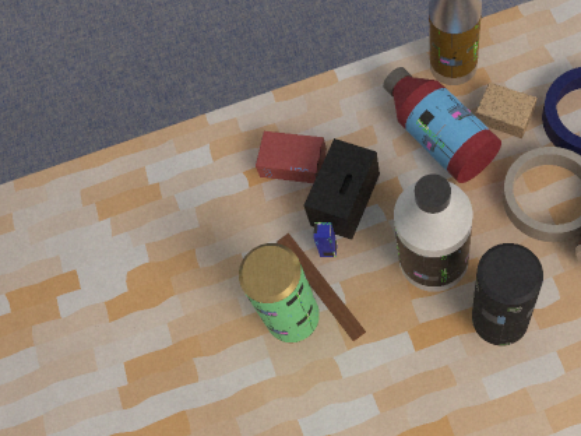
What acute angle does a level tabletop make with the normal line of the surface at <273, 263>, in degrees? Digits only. 90
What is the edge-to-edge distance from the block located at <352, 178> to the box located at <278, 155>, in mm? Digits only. 9
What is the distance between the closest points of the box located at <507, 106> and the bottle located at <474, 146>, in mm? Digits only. 9
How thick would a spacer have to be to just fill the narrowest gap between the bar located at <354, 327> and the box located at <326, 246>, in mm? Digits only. 10
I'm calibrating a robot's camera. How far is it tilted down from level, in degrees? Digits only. 65
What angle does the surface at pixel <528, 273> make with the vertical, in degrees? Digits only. 90
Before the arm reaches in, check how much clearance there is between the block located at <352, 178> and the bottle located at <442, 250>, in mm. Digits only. 49
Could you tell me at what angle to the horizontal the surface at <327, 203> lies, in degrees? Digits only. 1
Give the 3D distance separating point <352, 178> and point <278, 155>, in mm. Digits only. 92
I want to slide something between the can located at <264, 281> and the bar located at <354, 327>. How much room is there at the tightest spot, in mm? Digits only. 5
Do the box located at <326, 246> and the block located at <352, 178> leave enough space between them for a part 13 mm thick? No.
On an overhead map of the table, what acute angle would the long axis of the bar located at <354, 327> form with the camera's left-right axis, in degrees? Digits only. 55
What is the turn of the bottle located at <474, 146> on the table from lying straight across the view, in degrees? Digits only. 53
